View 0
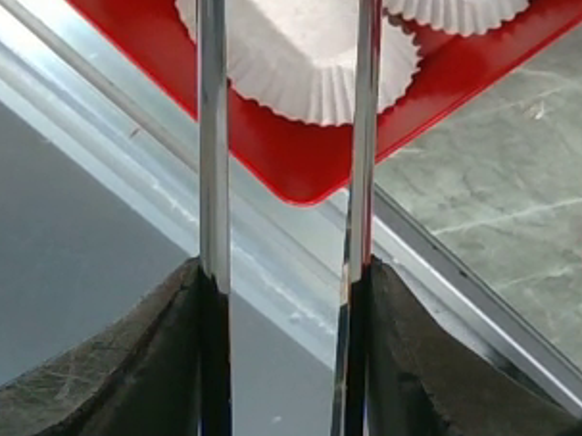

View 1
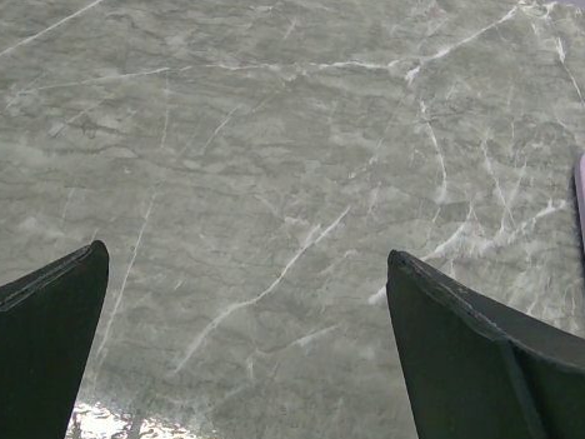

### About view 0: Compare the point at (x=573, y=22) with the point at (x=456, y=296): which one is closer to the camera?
The nearer one is the point at (x=573, y=22).

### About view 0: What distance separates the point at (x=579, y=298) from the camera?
Maybe 34.0 cm.

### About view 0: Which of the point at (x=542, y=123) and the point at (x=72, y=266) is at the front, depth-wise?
The point at (x=542, y=123) is nearer.

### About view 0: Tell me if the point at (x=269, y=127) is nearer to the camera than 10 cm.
no

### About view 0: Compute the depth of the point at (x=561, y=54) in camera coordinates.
It's about 27.4 cm away.

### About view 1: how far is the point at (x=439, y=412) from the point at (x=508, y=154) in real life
Close to 26.1 cm.

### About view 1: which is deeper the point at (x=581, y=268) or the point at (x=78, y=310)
The point at (x=581, y=268) sits farther back.

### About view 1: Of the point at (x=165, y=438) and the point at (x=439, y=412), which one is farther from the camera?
The point at (x=165, y=438) is deeper.

